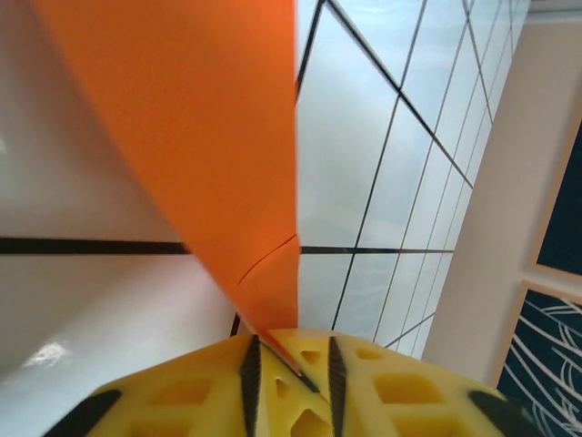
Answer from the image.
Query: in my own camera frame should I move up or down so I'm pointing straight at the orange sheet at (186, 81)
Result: up
